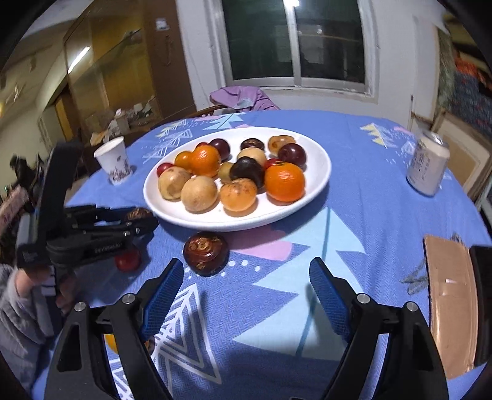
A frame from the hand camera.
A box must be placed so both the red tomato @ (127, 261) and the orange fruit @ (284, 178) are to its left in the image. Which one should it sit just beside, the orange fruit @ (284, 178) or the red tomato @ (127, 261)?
the orange fruit
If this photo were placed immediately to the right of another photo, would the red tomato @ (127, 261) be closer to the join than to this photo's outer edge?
yes
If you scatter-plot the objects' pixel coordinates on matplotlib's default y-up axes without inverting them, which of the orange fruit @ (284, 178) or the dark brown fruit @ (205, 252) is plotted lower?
the orange fruit
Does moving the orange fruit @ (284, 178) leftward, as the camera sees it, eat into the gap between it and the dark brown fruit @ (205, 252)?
yes
